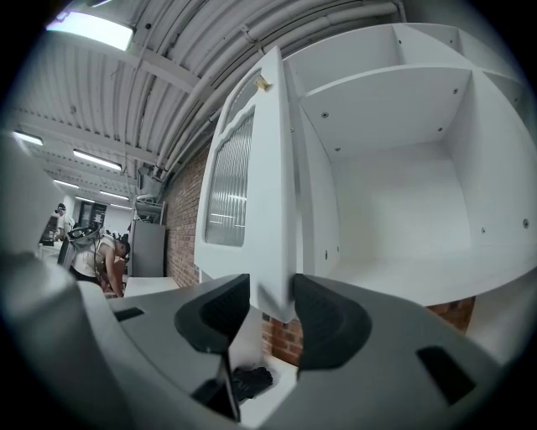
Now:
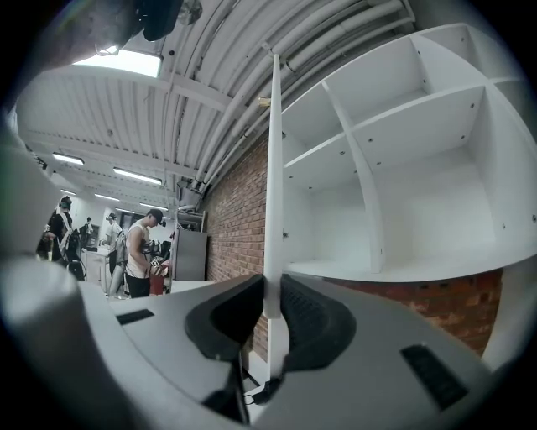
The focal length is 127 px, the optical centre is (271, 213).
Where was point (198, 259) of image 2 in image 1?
[156, 253]
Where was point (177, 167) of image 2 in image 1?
[139, 152]
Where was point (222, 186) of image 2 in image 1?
[183, 174]
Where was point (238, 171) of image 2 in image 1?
[200, 159]
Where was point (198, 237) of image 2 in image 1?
[157, 230]
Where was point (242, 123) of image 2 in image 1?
[208, 106]
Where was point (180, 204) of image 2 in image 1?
[141, 193]
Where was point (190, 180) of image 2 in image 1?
[151, 167]
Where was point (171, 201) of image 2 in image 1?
[132, 190]
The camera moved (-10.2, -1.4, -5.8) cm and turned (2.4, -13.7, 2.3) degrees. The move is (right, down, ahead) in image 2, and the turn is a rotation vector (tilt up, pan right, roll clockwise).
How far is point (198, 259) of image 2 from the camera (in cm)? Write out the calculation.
Match in image 1: (156, 253)
Lens distortion: too large to triangulate
Estimated depth ≈ 197.6 cm
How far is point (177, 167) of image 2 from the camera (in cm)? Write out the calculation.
Match in image 1: (139, 152)
Lens distortion: too large to triangulate
Estimated depth ≈ 238.9 cm
